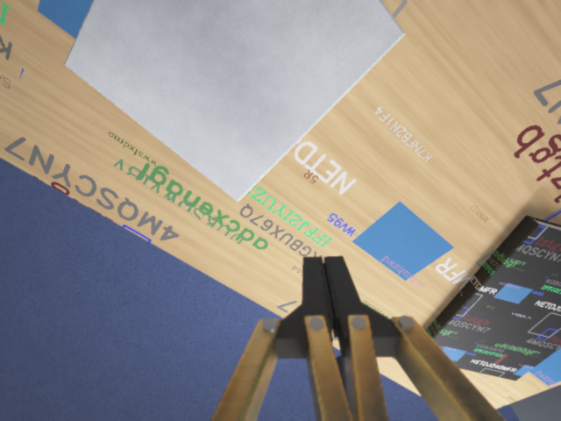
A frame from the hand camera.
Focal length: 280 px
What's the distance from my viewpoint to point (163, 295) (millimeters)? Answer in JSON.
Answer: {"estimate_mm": 1537}
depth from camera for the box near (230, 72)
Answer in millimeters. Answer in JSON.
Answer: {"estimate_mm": 123}
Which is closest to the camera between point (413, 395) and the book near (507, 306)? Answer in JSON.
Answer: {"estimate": "book near (507, 306)"}
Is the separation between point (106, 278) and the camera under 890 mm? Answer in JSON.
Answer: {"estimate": false}
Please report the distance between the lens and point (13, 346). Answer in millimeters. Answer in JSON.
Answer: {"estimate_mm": 1861}
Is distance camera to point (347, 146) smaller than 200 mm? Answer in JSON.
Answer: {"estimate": false}
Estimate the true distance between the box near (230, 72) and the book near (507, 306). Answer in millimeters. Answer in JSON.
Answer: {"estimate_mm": 363}
